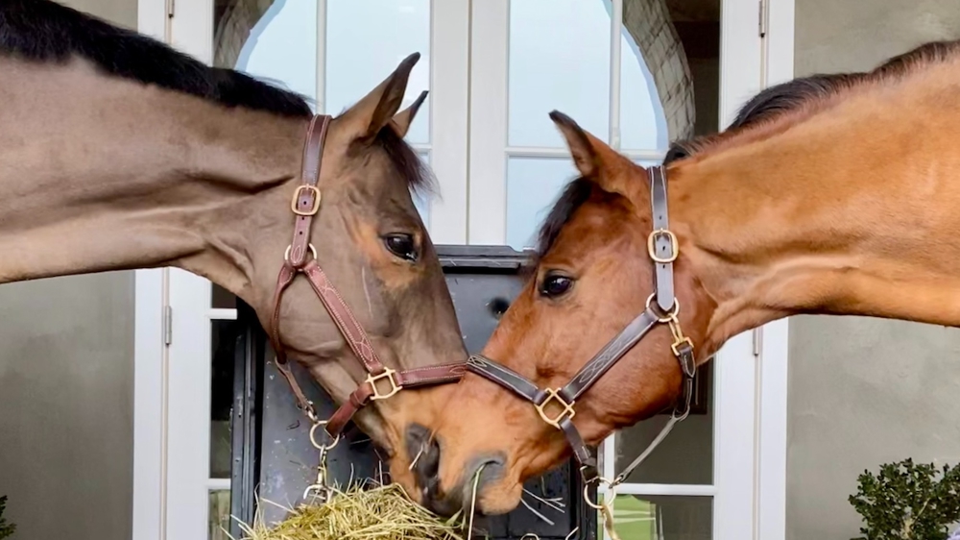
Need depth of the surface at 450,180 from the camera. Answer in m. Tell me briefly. 2.93 m from the camera.
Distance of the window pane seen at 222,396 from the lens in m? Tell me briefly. Somewhere near 2.97 m.
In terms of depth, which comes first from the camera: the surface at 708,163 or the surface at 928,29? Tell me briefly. Should be the surface at 708,163.
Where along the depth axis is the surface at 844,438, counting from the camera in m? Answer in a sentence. The camera is 2.97 m from the surface at 844,438.
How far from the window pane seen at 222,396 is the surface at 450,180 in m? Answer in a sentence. They're about 0.75 m apart.
